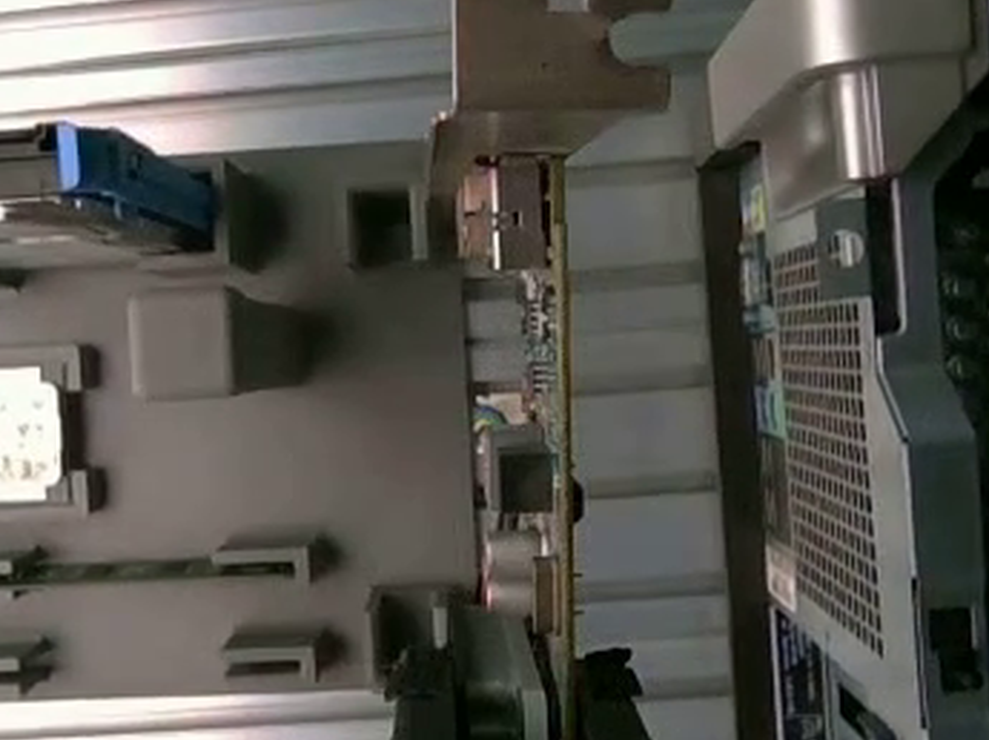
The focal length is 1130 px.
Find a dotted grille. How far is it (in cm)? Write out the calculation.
Location: (818, 331)
Endpoints: (814, 247), (838, 619)
Apparent size = √((838 - 814)² + (619 - 247)²) = 373 px
Real size ≈ 10.7 cm
Depth = focal length × real size / apparent size = 1130 × 10.7 / 373 = 32.4 cm
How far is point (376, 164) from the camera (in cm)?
43.1
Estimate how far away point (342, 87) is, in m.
0.437
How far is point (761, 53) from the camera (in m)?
0.306
